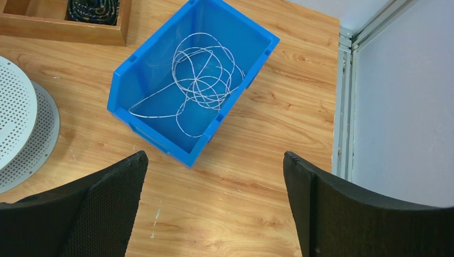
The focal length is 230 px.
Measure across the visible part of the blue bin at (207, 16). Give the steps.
True span ≈ 14.9 cm
Edges: (145, 41), (233, 104)
Apparent span = √((233 - 145)² + (104 - 41)²) = 108 px
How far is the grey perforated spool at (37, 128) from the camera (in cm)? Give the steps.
True span ≈ 14.2 cm
Edges: (18, 184), (50, 95)
Apparent span = √((50 - 18)² + (184 - 95)²) = 95 px
Depth = focal length · true span / apparent span = 230 · 14.2 / 95 = 34.4 cm
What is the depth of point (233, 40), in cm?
42.0
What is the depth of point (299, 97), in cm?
47.6
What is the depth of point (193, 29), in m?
0.412
